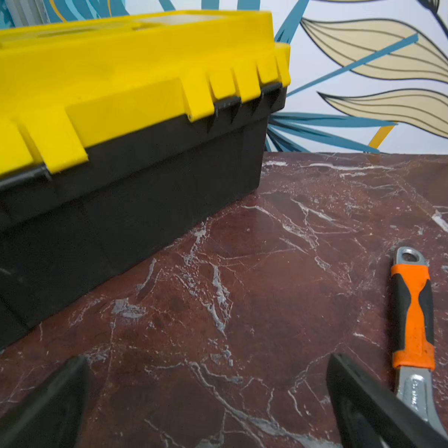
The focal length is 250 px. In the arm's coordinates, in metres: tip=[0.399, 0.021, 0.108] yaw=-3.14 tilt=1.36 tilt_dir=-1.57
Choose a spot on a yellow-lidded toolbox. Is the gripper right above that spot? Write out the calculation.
Yellow-lidded toolbox: pixel (43, 116)
Going straight down, the gripper lands at: (208, 440)
Gap right in the picture ≈ -0.086 m
Gap up in the picture ≈ 0.094 m
Picture right, in the arm's axes = (cos(yaw), sin(yaw)) = (cos(-3.14), sin(-3.14)) = (-1.000, -0.002)
Picture up, in the arm's axes = (-sin(yaw), cos(yaw)) = (0.002, -1.000)
Move = gap right · picture right + gap up · picture up = -0.086 · (-1.000, -0.002) + 0.094 · (0.002, -1.000) = (0.086, -0.094) m
Goal = tip + move = (0.399, 0.021) + (0.086, -0.094) = (0.485, -0.073) m
Length of the move = √(0.086² + (-0.094)²) = 0.127 m
Lined up (within 0.02 m)? 0.127 ≥ 0.02, so no
